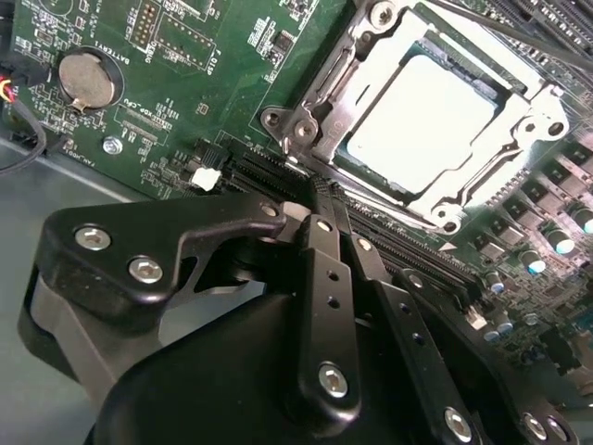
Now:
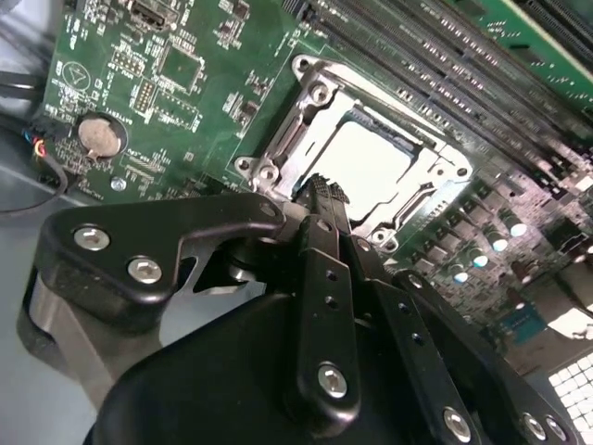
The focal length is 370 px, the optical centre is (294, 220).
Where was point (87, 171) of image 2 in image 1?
[73, 129]
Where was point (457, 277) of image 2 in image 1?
[532, 266]
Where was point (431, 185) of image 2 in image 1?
[515, 146]
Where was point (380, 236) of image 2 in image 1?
[441, 214]
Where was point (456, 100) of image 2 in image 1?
[563, 26]
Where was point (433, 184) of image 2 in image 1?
[518, 145]
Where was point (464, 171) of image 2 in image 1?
[560, 126]
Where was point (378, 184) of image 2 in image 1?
[447, 143]
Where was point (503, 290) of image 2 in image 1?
[583, 283]
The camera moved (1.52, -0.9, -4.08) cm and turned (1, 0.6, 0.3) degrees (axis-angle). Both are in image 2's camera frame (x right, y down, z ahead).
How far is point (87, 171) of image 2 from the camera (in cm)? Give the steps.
Match in image 1: (73, 129)
Lens distortion: small
Without the rotation = (73, 129) rotated by (-1, -0.6, -0.3) degrees = (68, 136)
Shift in y = 136 − 171 = -35 px
Pixels from centre = 136 − 220 = -84 px
Depth = (focal length × move down − pixels from centre × move ahead) ÷ shift = (370 × (-0.9) − (-84) × (-4.08)) ÷ (-35) = (-333 − 342.72) ÷ (-35) = -675.72 ÷ (-35) = 19.3 cm
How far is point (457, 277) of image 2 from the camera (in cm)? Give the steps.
Match in image 1: (532, 266)
Lens distortion: small
Without the rotation = (532, 266) rotated by (-1, -0.6, -0.3) degrees = (527, 271)
Shift in x = 527 − 457 = 70 px
Pixels from centre = 527 − 294 = 233 px
Depth = (focal length × move right − pixels from centre × move ahead) ÷ shift = (370 × 1.52 − 233 × (-4.08)) ÷ 70 = (562.4 − (-950.64)) ÷ 70 = 1513.04 ÷ 70 = 21.6 cm
